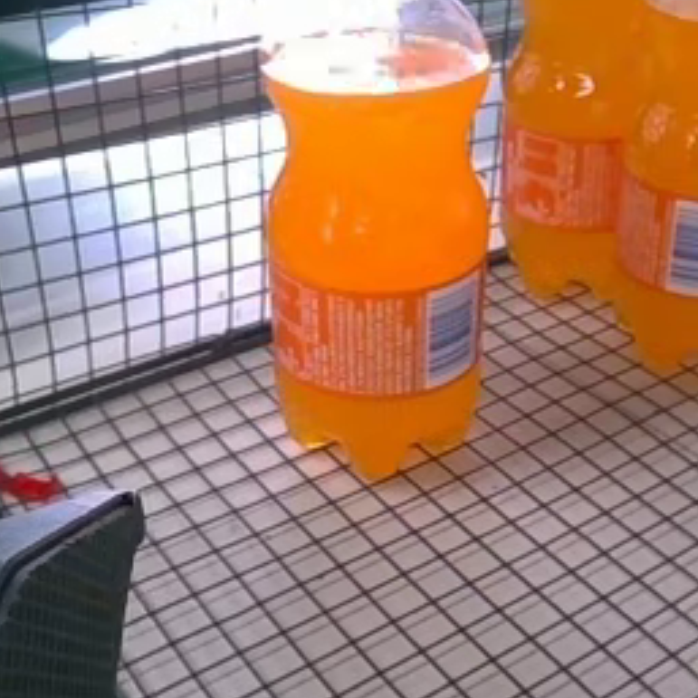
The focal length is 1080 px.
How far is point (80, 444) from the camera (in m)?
0.34
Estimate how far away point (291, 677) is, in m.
0.27
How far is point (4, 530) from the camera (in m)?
0.09
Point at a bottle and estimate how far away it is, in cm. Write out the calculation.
Position in the image: (376, 226)
Edges: (283, 169), (471, 169)
Size in pixels = 471 - 283 = 188 px
True size: about 4.9 cm
Distance = focal length * true size / size in pixels = 1080 * 4.9 / 188 = 28.1 cm
